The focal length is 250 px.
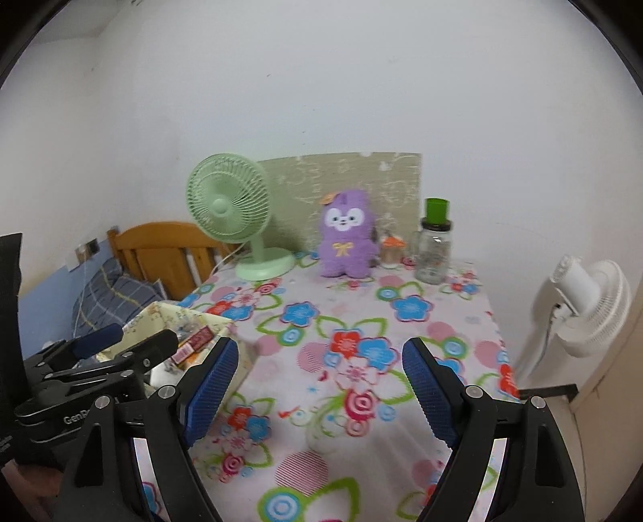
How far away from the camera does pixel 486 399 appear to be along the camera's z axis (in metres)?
0.064

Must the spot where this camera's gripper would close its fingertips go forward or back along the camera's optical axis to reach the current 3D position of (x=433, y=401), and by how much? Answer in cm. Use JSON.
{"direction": "back", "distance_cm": 4.9}

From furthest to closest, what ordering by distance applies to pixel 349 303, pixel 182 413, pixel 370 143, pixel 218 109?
pixel 218 109 → pixel 370 143 → pixel 349 303 → pixel 182 413

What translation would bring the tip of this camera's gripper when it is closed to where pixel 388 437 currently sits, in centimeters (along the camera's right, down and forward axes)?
(8.1, 15.6, 11.2)

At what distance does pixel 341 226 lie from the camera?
1.858 ft

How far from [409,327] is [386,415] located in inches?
7.08

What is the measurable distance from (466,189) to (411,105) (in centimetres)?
25.0

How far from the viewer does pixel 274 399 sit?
30.8 cm

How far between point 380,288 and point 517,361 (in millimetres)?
731

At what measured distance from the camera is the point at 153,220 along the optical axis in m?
0.895

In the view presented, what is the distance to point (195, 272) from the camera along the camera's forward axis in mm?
940

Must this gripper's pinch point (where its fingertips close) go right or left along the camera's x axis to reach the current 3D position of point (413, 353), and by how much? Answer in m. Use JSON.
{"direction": "right", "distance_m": 0.043}

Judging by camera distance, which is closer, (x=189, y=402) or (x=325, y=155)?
(x=189, y=402)

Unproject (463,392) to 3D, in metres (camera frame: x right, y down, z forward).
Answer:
(0.052, 0.042, 0.071)

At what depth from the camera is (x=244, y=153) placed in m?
0.648

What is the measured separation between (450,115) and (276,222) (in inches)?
22.66

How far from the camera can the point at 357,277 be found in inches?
22.56

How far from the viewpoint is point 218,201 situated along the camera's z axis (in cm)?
47.6

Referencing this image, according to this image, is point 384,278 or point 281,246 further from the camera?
point 281,246

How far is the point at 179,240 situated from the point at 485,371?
101.4cm

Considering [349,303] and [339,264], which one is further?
[339,264]

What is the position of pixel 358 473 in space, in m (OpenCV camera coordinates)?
(0.043, 0.218, 0.204)

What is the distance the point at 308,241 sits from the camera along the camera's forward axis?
0.730 m

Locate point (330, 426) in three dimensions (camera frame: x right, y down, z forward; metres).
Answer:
(0.014, 0.187, 0.266)

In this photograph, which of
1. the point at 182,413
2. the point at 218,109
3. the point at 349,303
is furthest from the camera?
the point at 218,109

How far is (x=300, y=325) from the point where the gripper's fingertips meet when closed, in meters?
0.325

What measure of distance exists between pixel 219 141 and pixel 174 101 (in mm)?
289
